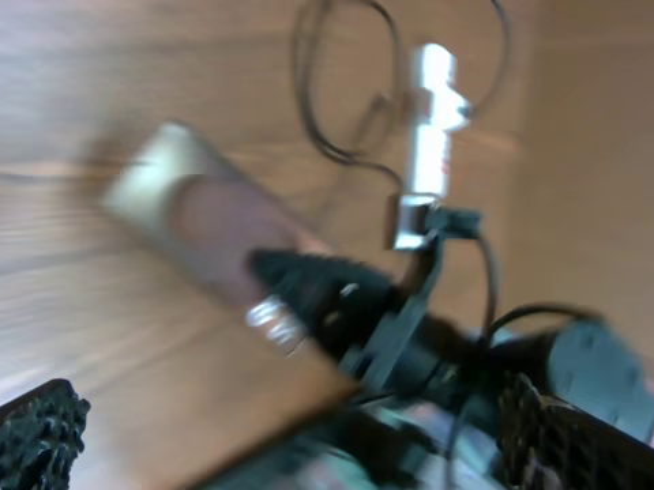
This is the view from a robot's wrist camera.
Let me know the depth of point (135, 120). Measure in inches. 14.1
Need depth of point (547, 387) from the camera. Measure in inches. 8.9
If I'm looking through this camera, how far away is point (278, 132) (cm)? 47.1
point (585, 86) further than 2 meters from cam No
